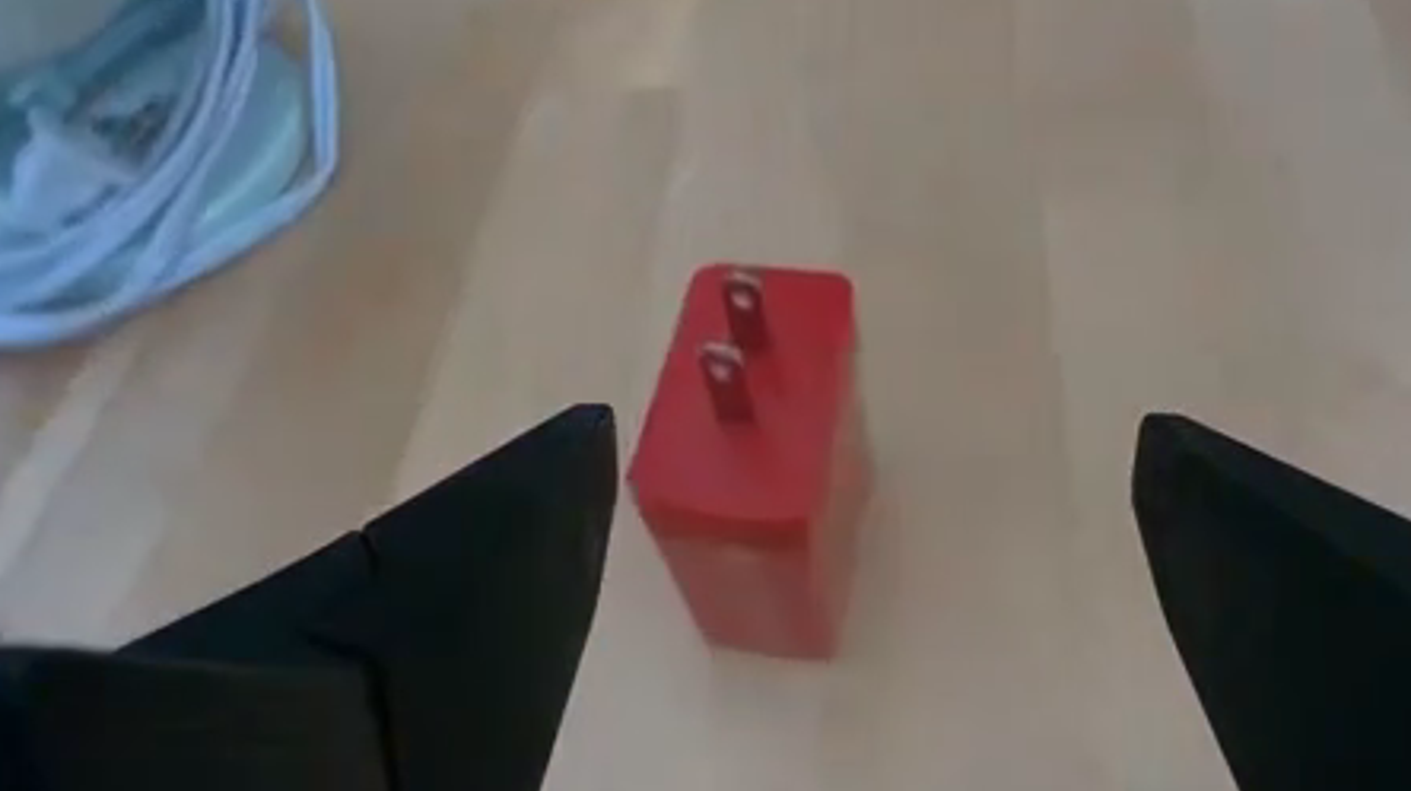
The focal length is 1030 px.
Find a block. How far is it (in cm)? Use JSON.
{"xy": [761, 455], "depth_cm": 14.9}
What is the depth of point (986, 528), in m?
0.20
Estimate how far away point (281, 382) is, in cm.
24.0
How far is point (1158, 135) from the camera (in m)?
0.26
